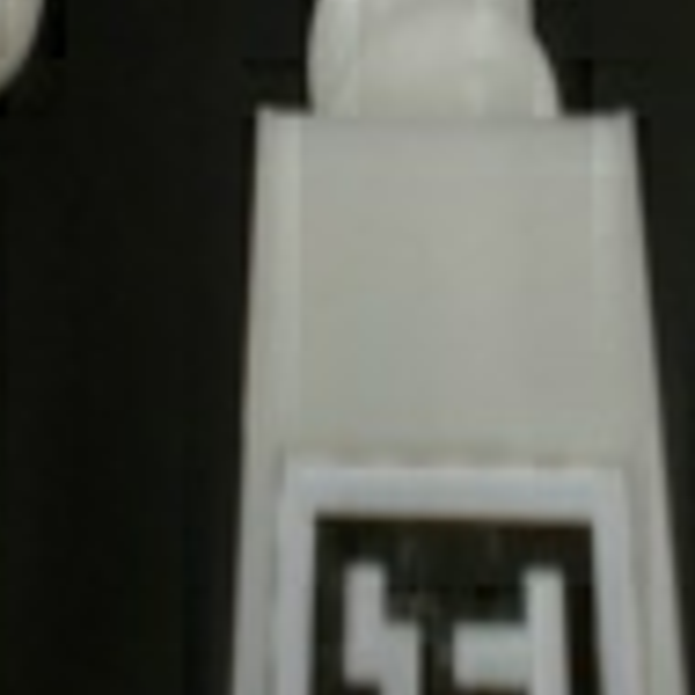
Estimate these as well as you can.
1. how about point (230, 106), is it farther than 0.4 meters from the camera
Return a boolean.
false
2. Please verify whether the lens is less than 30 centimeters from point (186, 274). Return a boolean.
true
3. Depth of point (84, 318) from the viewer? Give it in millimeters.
169 millimeters
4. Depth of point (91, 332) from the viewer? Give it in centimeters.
16.9 centimeters
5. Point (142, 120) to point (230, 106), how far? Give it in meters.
0.013 meters
